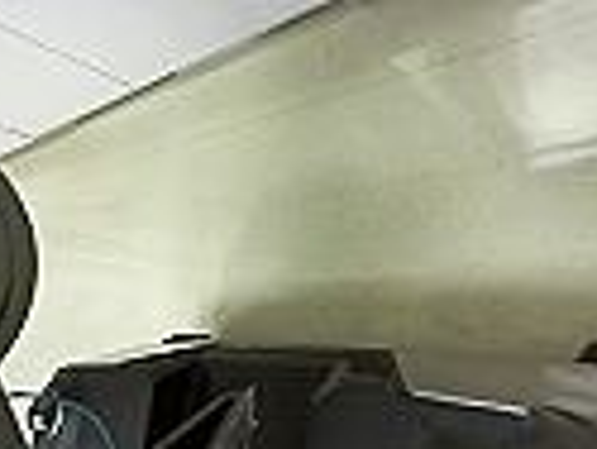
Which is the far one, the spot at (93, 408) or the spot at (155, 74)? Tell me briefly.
the spot at (155, 74)
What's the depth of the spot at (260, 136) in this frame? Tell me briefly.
I'd say 78.4 cm.
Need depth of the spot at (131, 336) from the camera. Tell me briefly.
Around 92.2 cm.
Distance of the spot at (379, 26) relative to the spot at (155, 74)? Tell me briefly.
About 43.2 cm apart.
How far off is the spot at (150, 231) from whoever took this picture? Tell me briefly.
Around 94.3 cm.
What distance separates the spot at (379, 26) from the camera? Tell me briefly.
The camera is 66.2 cm from the spot at (379, 26).
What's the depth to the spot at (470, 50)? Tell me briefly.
Roughly 57.2 cm.
